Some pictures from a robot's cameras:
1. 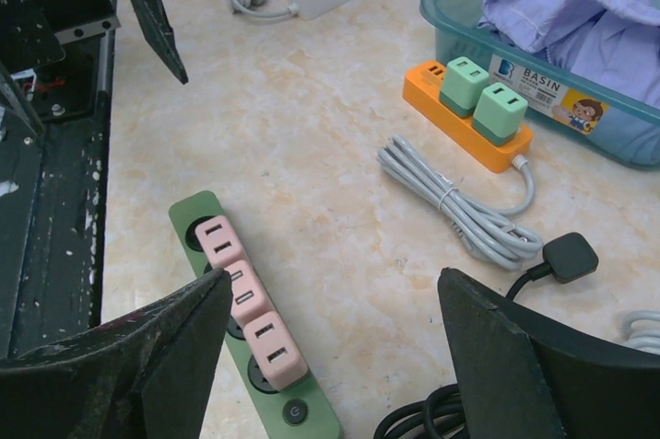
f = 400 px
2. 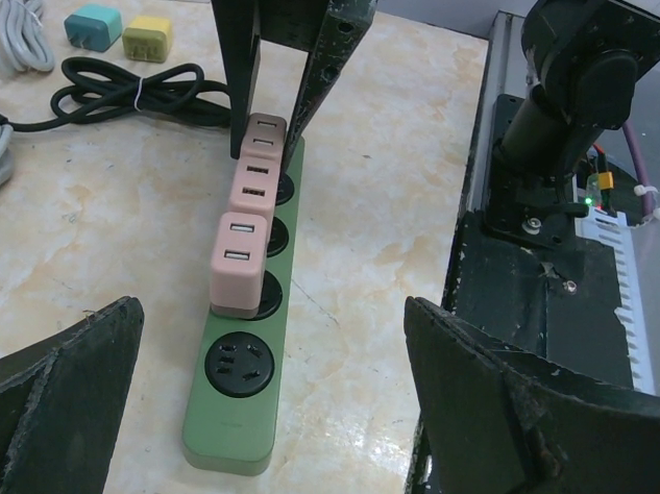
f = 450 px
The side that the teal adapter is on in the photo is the left.
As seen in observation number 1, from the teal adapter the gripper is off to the left.
